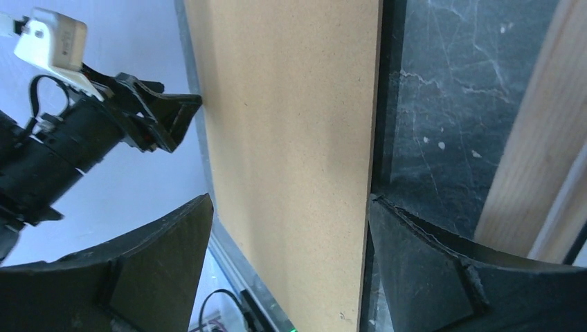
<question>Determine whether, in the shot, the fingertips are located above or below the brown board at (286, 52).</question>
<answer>below</answer>
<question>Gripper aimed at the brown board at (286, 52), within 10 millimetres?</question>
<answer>no</answer>
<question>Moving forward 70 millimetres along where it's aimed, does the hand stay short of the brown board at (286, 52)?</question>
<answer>yes</answer>
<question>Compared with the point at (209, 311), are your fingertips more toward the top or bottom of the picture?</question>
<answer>top</answer>
